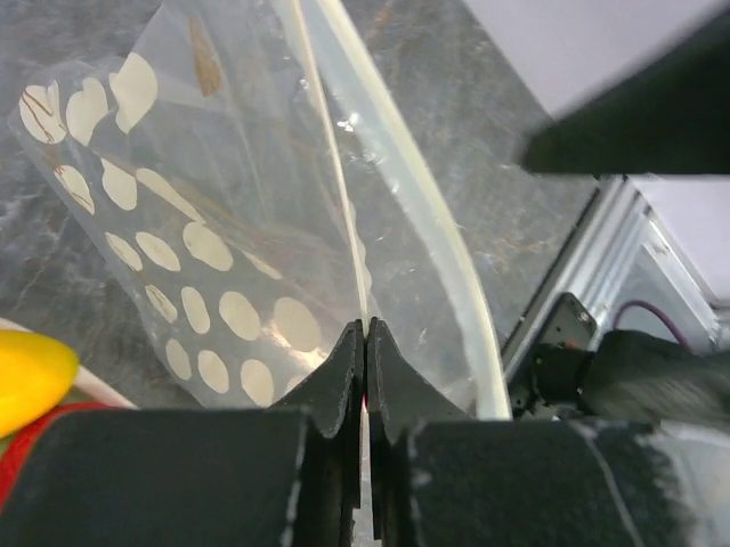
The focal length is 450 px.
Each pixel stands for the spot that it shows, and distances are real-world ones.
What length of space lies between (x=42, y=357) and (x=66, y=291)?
12.6 cm

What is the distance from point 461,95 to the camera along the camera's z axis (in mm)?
489

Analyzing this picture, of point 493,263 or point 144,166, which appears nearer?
point 144,166

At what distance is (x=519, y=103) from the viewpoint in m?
0.53

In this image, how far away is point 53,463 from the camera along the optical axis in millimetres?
32

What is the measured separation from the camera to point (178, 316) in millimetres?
339

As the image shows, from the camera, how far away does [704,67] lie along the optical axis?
0.12m

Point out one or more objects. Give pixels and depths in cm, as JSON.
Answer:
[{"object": "dotted bag", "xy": [194, 245], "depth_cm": 35.0}]

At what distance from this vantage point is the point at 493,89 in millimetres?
512

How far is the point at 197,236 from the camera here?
0.35 metres

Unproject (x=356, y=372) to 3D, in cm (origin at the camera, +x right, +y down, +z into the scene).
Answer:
(-0.3, 2.2, 10.0)

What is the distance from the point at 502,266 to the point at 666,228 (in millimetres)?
309

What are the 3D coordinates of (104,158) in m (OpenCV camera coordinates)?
(-0.198, -0.087, 0.329)

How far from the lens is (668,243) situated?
0.63 metres

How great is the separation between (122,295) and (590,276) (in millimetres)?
513

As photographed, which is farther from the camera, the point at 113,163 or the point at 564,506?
the point at 113,163

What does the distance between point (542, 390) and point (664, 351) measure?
0.13 m

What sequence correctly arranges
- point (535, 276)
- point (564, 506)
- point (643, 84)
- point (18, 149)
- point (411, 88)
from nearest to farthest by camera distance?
point (564, 506) < point (643, 84) < point (18, 149) < point (411, 88) < point (535, 276)
